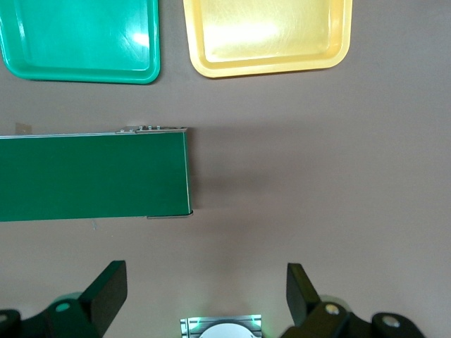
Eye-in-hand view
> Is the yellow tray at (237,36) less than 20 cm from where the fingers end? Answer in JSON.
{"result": false}
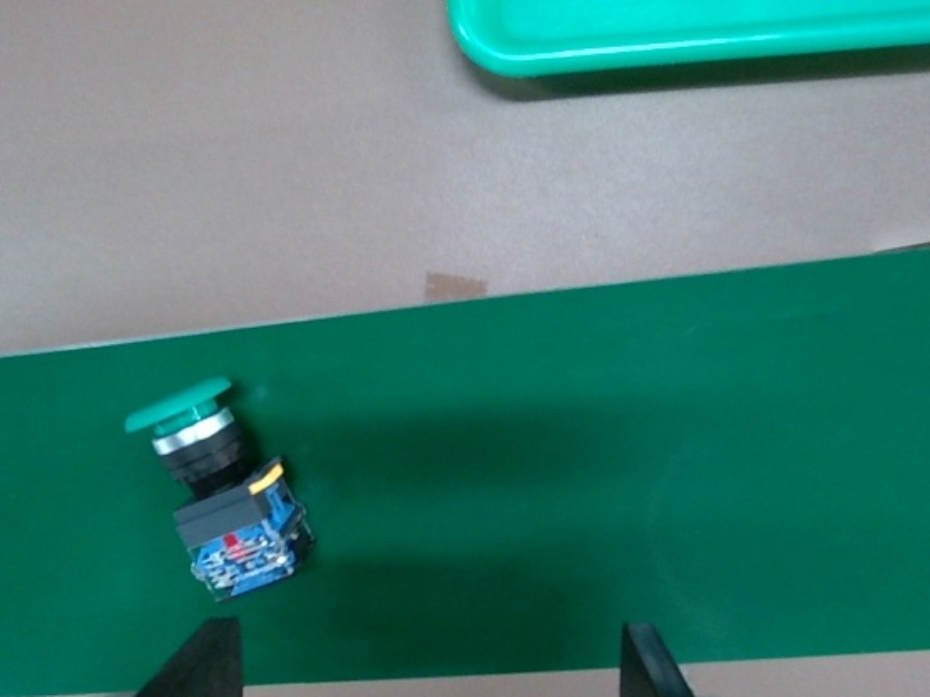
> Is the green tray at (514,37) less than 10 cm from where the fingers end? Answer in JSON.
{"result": false}
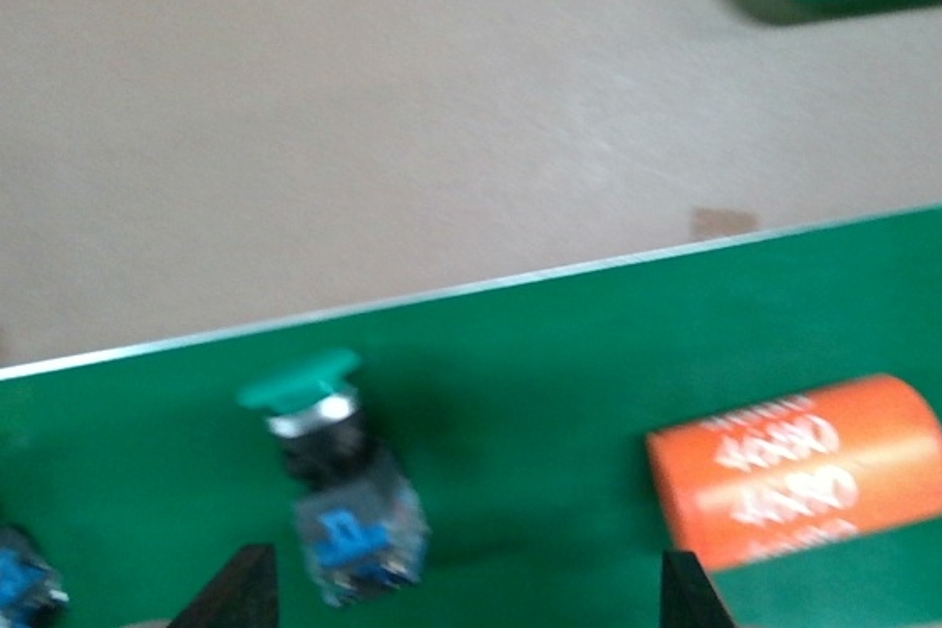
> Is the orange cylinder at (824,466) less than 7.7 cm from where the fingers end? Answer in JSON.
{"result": false}
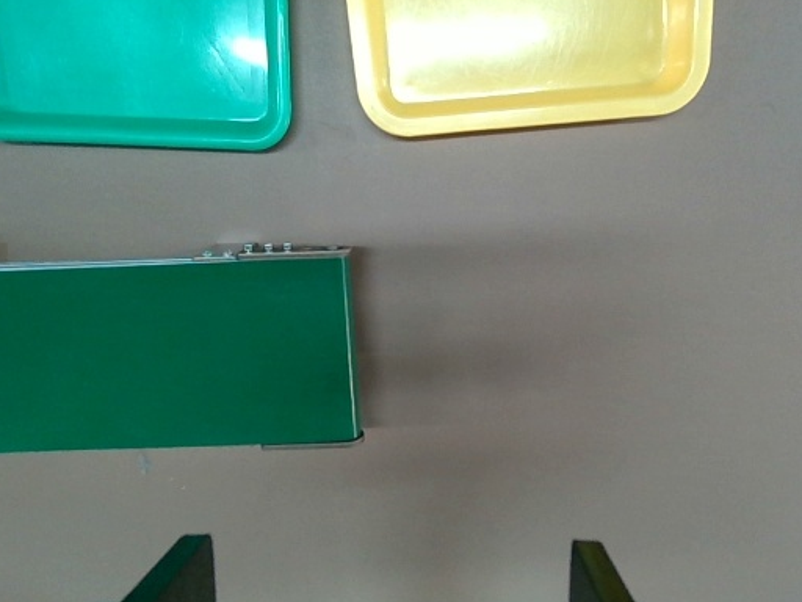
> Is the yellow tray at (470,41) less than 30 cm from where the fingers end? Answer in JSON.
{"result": false}
